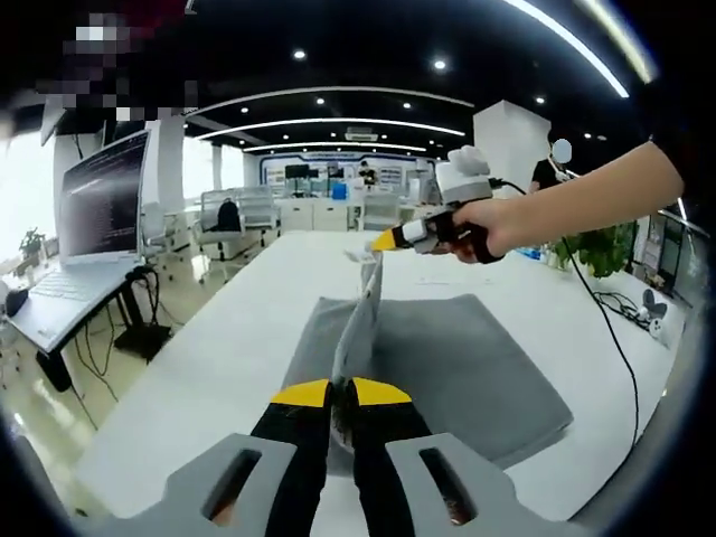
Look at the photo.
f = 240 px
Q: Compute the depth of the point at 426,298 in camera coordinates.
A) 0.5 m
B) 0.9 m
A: A
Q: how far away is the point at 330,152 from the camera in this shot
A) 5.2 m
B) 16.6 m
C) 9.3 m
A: A
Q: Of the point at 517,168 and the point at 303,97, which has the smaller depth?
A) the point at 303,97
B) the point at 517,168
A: B
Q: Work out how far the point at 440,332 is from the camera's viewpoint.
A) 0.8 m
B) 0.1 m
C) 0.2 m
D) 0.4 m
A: D
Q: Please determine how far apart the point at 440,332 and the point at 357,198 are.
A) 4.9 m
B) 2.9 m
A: B
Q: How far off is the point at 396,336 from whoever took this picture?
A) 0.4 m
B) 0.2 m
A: A
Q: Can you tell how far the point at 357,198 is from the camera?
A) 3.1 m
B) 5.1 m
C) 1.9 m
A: A
